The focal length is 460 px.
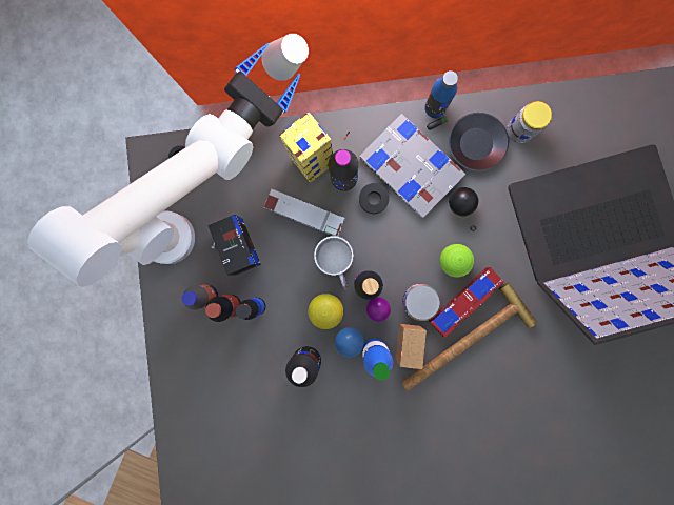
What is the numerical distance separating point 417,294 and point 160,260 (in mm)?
603

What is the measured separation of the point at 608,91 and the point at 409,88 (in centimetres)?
81.9

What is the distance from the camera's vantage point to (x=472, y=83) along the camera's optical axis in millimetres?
1773

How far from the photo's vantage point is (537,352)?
3.502ft

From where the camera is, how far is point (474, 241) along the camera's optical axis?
108.4cm

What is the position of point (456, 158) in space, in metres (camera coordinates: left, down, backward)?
(-0.281, -0.222, -1.074)

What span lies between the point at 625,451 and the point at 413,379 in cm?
51.5

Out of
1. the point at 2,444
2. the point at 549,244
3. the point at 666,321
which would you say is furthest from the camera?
the point at 2,444

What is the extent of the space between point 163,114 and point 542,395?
163.6 centimetres

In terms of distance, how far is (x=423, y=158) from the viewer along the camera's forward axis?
3.531 feet

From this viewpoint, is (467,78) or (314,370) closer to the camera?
(314,370)

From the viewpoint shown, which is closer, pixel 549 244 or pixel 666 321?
pixel 666 321

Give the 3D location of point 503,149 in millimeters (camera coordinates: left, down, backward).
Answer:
(-392, -241, -1074)

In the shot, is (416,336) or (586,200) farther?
(586,200)

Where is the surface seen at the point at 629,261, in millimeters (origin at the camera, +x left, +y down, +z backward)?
(-668, 20, -1044)

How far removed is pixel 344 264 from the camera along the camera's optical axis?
1.087 metres

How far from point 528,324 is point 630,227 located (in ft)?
1.084

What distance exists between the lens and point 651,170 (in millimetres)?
1068

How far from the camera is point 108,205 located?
795mm

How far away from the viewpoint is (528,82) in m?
1.766

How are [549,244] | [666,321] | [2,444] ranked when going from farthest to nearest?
[2,444]
[549,244]
[666,321]

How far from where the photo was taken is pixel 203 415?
1.084m

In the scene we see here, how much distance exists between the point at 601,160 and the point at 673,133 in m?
0.188
